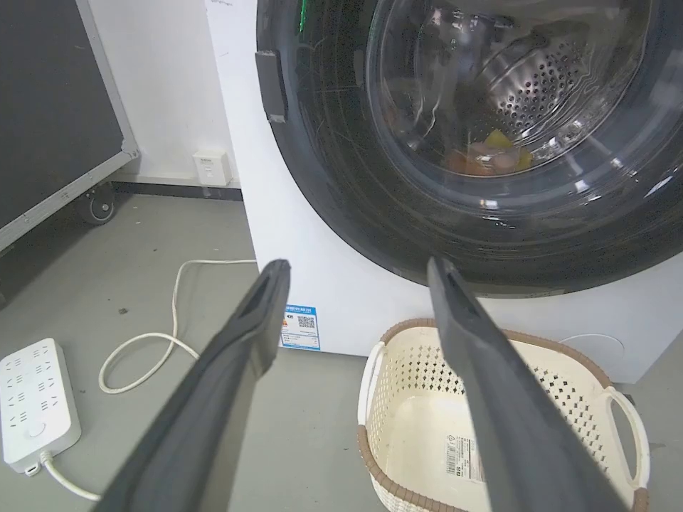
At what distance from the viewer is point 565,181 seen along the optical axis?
1.224 ft

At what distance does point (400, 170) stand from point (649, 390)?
591 mm

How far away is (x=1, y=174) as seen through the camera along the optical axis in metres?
0.722

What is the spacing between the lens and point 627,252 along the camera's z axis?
1.131 feet

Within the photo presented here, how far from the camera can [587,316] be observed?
1.491 ft

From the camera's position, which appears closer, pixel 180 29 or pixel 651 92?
pixel 651 92

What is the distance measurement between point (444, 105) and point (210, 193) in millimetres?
943

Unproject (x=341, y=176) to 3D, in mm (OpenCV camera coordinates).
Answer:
(0, -84, 368)

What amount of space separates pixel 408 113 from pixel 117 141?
3.208 feet

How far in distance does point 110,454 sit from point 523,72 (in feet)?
2.453

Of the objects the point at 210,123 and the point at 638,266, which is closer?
the point at 638,266

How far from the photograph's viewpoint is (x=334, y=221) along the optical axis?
40.1 cm

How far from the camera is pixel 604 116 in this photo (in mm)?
331

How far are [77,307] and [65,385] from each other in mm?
240

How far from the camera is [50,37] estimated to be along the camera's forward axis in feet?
2.526

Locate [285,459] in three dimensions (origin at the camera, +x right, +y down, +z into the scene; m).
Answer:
(-0.080, 0.294, 0.509)

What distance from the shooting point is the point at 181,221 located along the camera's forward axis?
105.1 cm

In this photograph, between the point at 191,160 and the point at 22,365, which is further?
the point at 191,160

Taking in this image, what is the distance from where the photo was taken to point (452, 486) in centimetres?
46.1

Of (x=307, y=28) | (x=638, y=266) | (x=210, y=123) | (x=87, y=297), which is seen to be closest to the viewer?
(x=307, y=28)

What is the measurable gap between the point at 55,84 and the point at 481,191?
38.36 inches

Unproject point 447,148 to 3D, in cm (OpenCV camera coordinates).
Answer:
(12.1, -12.3, 38.8)

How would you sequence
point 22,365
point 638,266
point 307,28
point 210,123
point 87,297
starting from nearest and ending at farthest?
point 307,28, point 638,266, point 22,365, point 87,297, point 210,123
